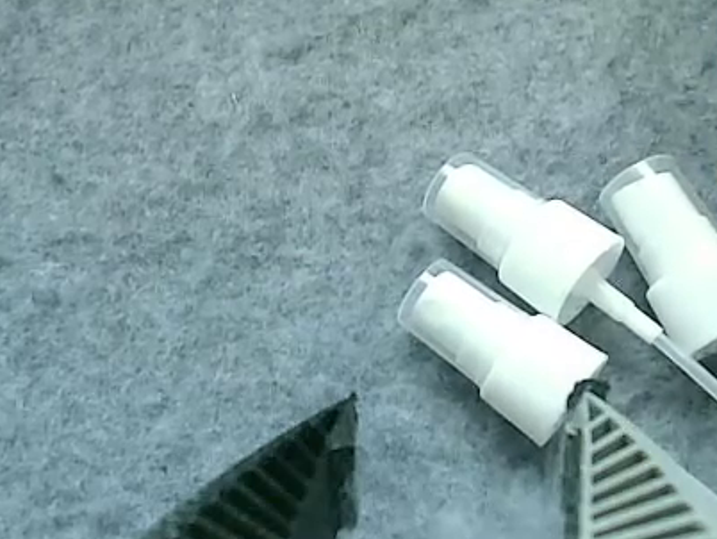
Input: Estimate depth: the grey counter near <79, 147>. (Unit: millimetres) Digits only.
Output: 216
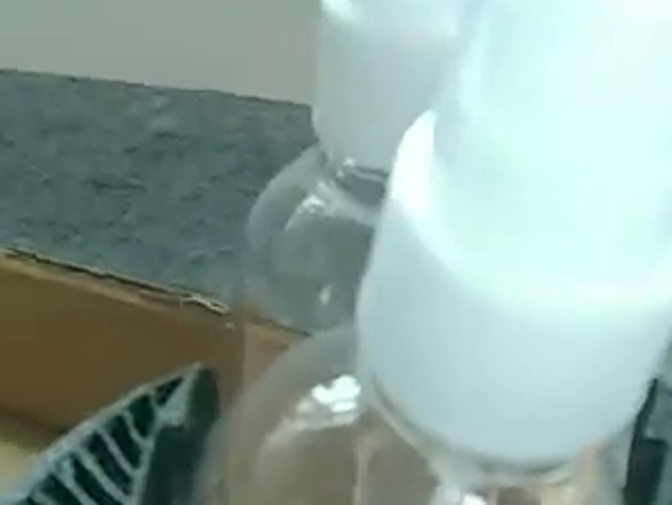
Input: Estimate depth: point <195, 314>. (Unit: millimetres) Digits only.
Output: 192
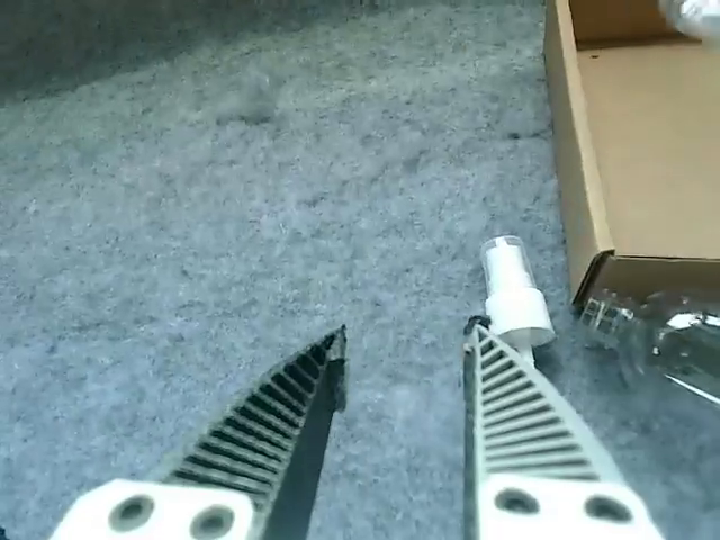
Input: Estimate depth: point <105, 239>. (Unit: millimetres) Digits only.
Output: 260
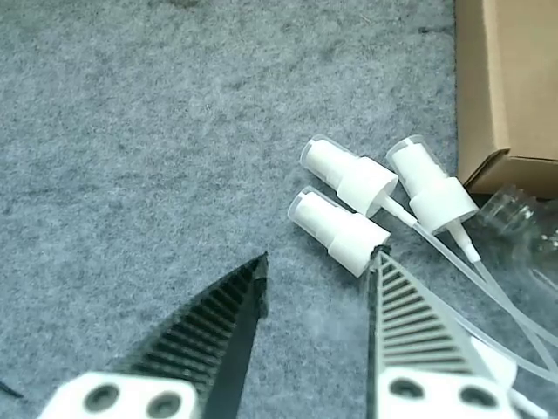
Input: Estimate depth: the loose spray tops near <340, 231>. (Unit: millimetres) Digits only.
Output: 160
